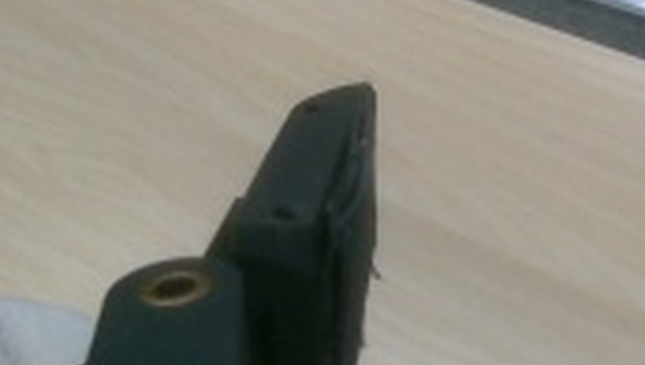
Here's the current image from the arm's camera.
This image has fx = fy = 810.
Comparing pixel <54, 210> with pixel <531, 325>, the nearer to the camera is pixel <531, 325>.
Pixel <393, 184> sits 359 millimeters from the camera.
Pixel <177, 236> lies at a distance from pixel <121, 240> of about 25 millimeters.
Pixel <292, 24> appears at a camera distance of 417 millimeters.
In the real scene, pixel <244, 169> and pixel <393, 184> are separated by 69 millimeters, point to point.
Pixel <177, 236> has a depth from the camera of 368 millimeters.
